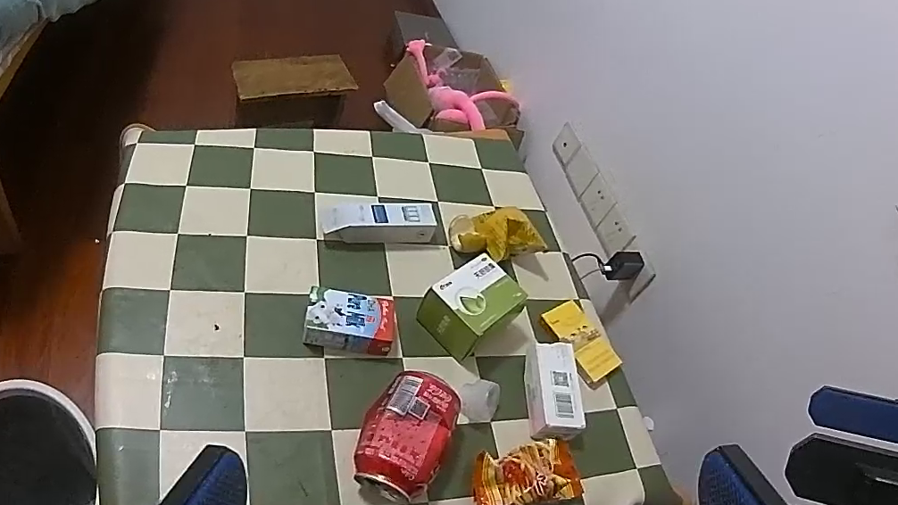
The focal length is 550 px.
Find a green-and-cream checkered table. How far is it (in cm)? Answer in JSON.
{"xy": [182, 310], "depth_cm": 48.8}
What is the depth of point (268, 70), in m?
1.103
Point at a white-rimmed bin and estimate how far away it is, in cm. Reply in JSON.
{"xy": [19, 481], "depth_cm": 56.6}
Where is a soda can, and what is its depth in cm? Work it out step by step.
Location: (407, 436)
Edge pixels: (365, 415), (446, 451)
Size in pixels = sqrt((446 - 365)^2 + (451 - 415)^2) = 89 px
True size: about 7.6 cm
Depth = focal length * true size / size in pixels = 550 * 7.6 / 89 = 47.0 cm
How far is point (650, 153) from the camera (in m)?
0.990
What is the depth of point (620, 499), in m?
0.533
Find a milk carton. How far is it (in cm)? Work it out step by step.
Location: (349, 320)
Edge pixels: (305, 315), (396, 330)
Size in pixels = sqrt((396 - 305)^2 + (330 - 315)^2) = 92 px
True size: about 8.9 cm
Depth = focal length * true size / size in pixels = 550 * 8.9 / 92 = 53.2 cm
